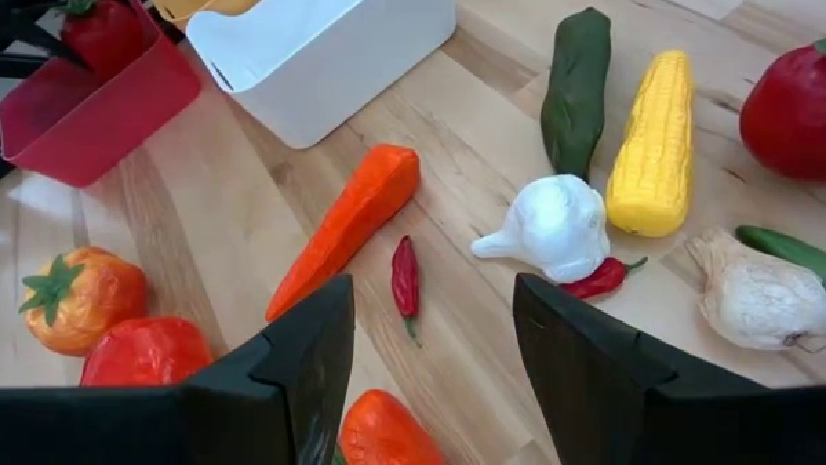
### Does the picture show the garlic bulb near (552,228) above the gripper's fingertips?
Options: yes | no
yes

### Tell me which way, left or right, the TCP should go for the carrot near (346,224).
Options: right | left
left

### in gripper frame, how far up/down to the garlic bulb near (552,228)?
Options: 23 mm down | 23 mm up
23 mm down

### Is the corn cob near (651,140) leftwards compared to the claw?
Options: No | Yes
No

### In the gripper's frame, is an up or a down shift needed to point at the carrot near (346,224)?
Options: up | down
down

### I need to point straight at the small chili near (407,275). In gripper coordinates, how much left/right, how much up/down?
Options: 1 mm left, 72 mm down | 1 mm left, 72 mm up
1 mm left, 72 mm down

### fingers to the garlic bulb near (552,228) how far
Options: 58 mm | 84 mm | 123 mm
123 mm

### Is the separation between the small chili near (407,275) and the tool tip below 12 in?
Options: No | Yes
Yes

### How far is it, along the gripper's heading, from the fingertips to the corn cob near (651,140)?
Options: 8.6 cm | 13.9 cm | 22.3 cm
13.9 cm

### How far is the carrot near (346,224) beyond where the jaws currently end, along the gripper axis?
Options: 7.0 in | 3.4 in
7.0 in

